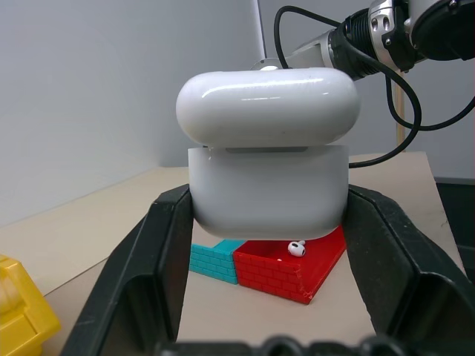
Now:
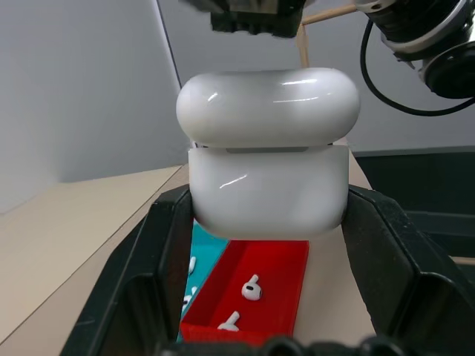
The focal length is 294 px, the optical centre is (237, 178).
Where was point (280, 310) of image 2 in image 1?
[324, 264]
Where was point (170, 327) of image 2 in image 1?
on the gripper
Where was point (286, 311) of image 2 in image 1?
[329, 265]
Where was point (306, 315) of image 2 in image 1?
[347, 271]
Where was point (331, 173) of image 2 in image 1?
moved
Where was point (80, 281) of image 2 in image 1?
hidden
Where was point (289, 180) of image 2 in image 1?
moved
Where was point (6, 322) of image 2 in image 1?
[114, 242]
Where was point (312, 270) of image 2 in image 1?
hidden
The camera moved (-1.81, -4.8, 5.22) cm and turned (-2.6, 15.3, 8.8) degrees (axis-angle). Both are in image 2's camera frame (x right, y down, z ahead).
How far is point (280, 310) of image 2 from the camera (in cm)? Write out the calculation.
Match in image 1: (324, 264)
Lens distortion: small
Without the rotation = (324, 264) rotated by (2.6, -15.3, -8.8) degrees = (253, 238)
Parallax in y = 238 - 310 = -72 px
Pixels from centre = 238 - 178 = 60 px
Depth = (focal length × move down - pixels from centre × move ahead) / parallax = (294 × (-4.8) - 60 × 5.22) / (-72) = (-1411.2 - 313.2) / (-72) = -1724.4 / (-72) = 24.0 cm
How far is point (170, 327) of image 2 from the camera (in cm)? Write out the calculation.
Match in image 1: it moves with the camera, so can't triangulate
Estimated depth ≈ 6.7 cm
